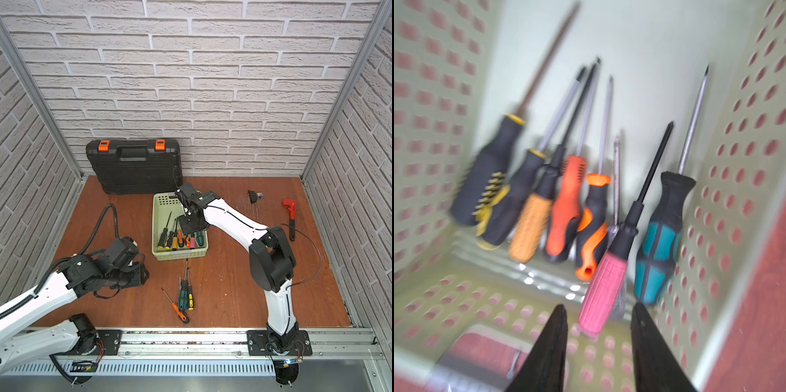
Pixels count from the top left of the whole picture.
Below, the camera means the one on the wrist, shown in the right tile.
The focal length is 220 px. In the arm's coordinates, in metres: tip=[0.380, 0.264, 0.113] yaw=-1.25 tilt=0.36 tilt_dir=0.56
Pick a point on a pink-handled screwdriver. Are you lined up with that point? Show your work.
Pink-handled screwdriver: pixel (604, 294)
Where the gripper would land: (606, 249)
Error right in the picture ~ 0.000 m
Error up in the picture ~ -0.026 m
Picture right, in the arm's axes = (cos(yaw), sin(yaw)) = (cos(-1.25), sin(-1.25)) = (0.315, -0.949)
Picture up, in the arm's axes = (-sin(yaw), cos(yaw)) = (0.949, 0.315)
Move = error right * picture right + error up * picture up = 0.000 * (0.315, -0.949) + (-0.026) * (0.949, 0.315) = (-0.025, -0.008) m
Target = tip + move = (0.380, 0.264) + (-0.025, -0.008) = (0.355, 0.256) m
Distance to move = sqrt((-0.025)**2 + (-0.008)**2) = 0.026 m
Lined up (within 0.02 m)? 0.026 >= 0.02, so no
